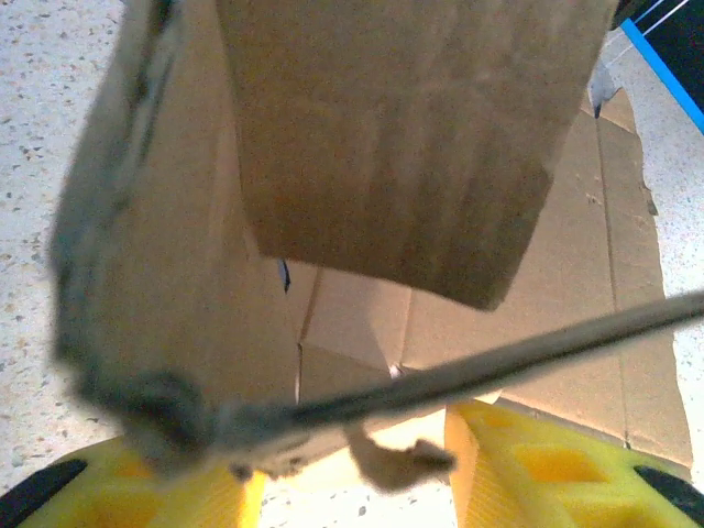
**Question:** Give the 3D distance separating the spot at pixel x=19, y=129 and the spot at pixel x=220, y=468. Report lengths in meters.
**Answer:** approximately 0.18 metres

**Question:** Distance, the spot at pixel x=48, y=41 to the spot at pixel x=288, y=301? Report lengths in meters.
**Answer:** approximately 0.16 metres

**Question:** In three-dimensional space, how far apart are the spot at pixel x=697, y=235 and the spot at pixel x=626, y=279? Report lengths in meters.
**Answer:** approximately 0.14 metres

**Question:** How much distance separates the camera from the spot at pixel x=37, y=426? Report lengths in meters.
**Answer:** approximately 0.14 metres

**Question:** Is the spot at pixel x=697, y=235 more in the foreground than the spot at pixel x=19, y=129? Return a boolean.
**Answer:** false

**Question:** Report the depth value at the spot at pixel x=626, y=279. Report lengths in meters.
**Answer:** approximately 0.31 metres

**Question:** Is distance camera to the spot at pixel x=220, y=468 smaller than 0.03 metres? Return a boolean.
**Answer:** false

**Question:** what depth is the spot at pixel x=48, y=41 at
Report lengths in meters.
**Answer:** approximately 0.19 metres

